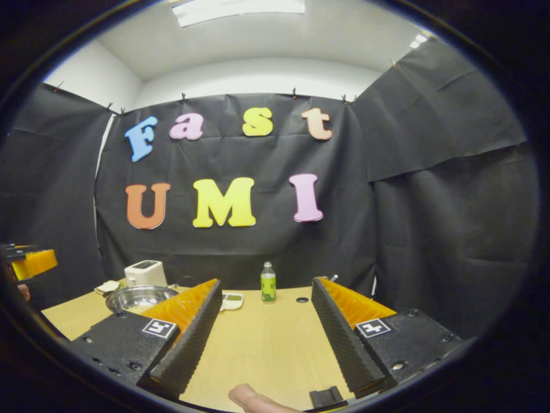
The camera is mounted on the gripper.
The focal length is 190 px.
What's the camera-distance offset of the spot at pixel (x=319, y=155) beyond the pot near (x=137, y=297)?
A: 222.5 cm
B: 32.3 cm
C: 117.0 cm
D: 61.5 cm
D
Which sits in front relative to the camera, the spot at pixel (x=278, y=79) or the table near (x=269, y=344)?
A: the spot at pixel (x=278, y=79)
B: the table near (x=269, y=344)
B
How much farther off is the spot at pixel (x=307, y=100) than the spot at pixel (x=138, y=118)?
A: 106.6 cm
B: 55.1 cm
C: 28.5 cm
C
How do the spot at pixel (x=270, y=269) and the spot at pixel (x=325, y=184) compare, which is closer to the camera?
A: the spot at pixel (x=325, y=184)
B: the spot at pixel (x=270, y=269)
B
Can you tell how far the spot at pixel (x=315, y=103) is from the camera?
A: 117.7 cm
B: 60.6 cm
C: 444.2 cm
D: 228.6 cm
A
